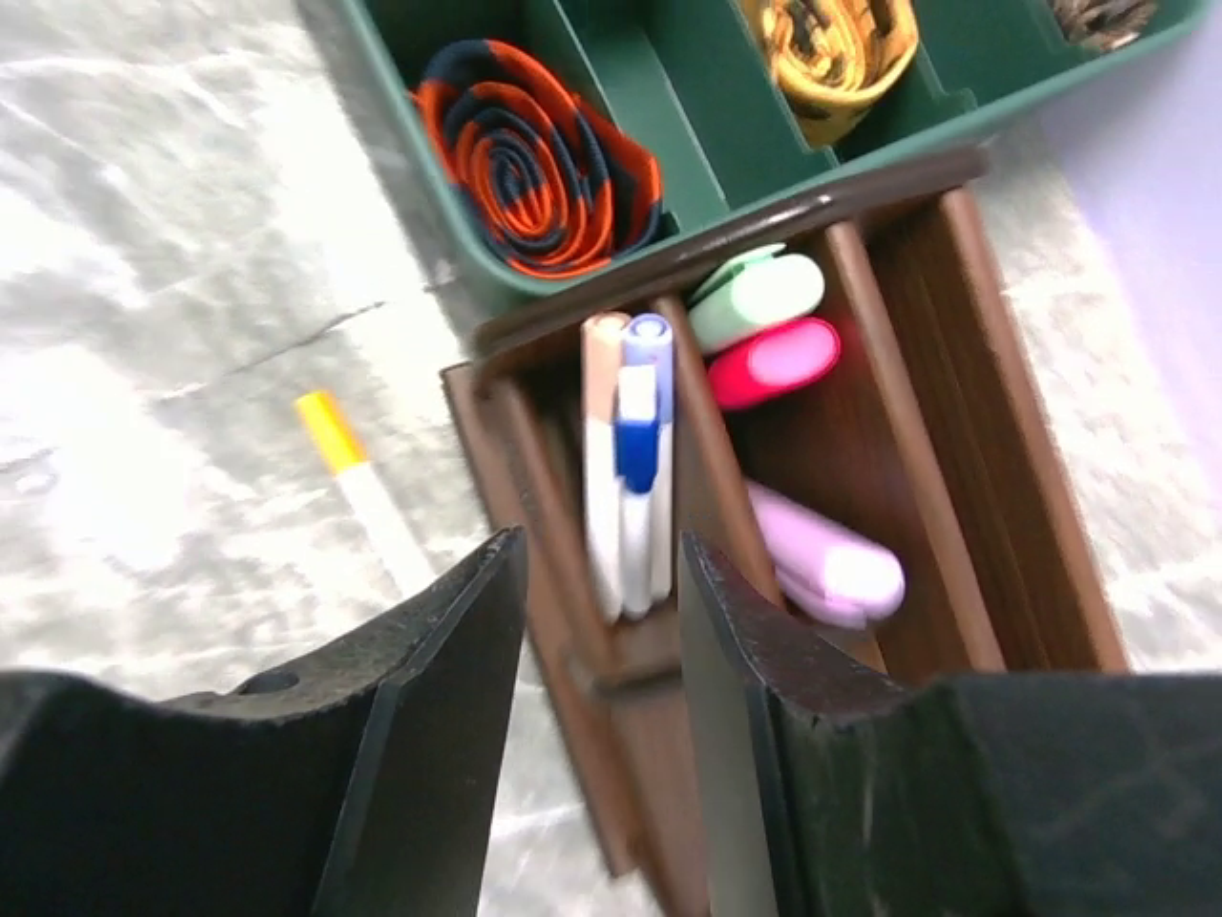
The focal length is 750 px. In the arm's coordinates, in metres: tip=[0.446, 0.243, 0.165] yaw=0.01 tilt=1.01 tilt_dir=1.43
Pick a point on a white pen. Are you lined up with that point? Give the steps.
White pen: at (600, 329)
Where the gripper would land, going straight down: (544, 546)
Gap right in the image ≈ 0.008 m
Gap up in the image ≈ 0.056 m
Image right, in the arm's axes = (cos(yaw), sin(yaw)) = (cos(0.01), sin(0.01)) = (1.000, 0.010)
Image up, in the arm's axes = (-sin(yaw), cos(yaw)) = (-0.010, 1.000)
Move = gap right × image right + gap up × image up = 0.008 × (1.000, 0.010) + 0.056 × (-0.010, 1.000) = (0.007, 0.056) m
Goal = tip + move = (0.446, 0.243) + (0.007, 0.056) = (0.453, 0.299) m
Length of the move = √(0.007² + 0.056²) = 0.056 m
Lined up (within 0.02 m)? 0.056 ≥ 0.02, so no
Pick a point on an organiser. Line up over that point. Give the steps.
Organiser: at (919, 444)
Where the gripper would land, going straight down: (544, 546)
Gap right in the image ≈ 0.082 m
Gap up in the image ≈ 0.025 m
Image right, in the arm's axes = (cos(yaw), sin(yaw)) = (cos(0.01), sin(0.01)) = (1.000, 0.010)
Image up, in the arm's axes = (-sin(yaw), cos(yaw)) = (-0.010, 1.000)
Move = gap right × image right + gap up × image up = 0.082 × (1.000, 0.010) + 0.025 × (-0.010, 1.000) = (0.082, 0.026) m
Goal = tip + move = (0.446, 0.243) + (0.082, 0.026) = (0.528, 0.269) m
Length of the move = √(0.082² + 0.026²) = 0.086 m
Already lined up (within 0.02 m)? 0.086 ≥ 0.02, so no
